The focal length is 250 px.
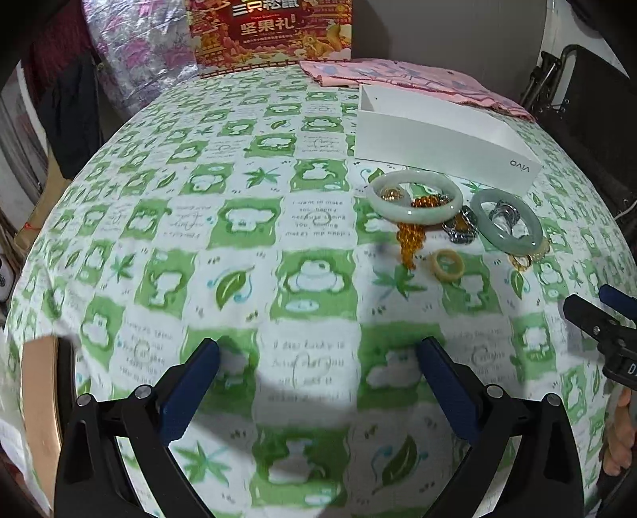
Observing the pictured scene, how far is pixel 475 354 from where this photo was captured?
4.19 inches

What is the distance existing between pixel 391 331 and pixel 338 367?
32mm

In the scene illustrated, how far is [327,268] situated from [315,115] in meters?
0.21

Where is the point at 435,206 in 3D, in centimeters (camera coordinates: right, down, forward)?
(7.5, -4.3, 14.4)

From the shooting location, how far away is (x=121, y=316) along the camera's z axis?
115 millimetres

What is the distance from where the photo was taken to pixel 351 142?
209 millimetres

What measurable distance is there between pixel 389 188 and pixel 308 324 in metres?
0.11

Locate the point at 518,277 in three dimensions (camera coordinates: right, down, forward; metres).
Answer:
(0.140, 0.004, 0.132)

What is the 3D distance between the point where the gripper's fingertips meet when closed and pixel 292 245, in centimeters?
5.4

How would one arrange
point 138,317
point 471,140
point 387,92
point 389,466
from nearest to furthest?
point 389,466 → point 138,317 → point 471,140 → point 387,92

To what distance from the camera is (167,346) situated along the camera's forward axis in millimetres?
109

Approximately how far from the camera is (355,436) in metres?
0.09

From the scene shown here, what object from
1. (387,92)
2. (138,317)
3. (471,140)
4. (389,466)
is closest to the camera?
(389,466)

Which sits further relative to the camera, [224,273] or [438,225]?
[438,225]

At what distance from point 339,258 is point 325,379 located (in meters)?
0.07

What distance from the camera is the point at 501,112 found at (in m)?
0.34

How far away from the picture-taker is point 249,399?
98 mm

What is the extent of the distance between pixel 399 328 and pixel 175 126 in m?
0.36

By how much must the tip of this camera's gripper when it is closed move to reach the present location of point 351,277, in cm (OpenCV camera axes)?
(1.7, -3.1, 0.1)

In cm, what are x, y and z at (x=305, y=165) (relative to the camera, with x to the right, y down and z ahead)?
(-1.2, -8.6, 18.6)

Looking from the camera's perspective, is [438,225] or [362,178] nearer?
[438,225]

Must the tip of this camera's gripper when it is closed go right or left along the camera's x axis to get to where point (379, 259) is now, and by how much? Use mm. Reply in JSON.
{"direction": "right", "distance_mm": 34}

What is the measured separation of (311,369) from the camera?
10.6cm

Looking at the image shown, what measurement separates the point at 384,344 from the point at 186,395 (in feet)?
0.30

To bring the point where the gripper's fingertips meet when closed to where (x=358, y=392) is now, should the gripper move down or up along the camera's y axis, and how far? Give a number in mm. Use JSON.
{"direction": "down", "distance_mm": 20}

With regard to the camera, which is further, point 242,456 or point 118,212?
point 118,212

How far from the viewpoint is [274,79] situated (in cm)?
34.6
